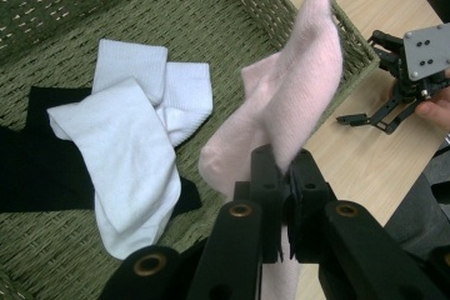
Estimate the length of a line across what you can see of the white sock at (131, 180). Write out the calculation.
True size ≈ 14.9 cm
Edge pixels: (93, 95), (157, 237)
Apparent size = √((157 - 93)² + (237 - 95)²) = 156 px
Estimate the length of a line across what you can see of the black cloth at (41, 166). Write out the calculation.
True size ≈ 11.7 cm
Edge pixels: (41, 88), (41, 210)
Apparent size = 210 - 88 = 122 px
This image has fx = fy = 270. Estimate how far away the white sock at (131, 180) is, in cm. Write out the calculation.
Depth = focal length × true size / apparent size = 270 × 14.9 / 156 = 25.8 cm
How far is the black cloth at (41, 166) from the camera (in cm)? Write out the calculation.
Depth = focal length × true size / apparent size = 270 × 11.7 / 122 = 25.9 cm
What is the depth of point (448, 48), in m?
0.274
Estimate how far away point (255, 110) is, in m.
0.128
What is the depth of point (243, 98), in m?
0.338
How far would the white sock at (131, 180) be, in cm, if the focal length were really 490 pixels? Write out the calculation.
Depth = focal length × true size / apparent size = 490 × 14.9 / 156 = 46.8 cm
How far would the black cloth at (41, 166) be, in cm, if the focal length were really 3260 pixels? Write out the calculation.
Depth = focal length × true size / apparent size = 3260 × 11.7 / 122 = 312.6 cm
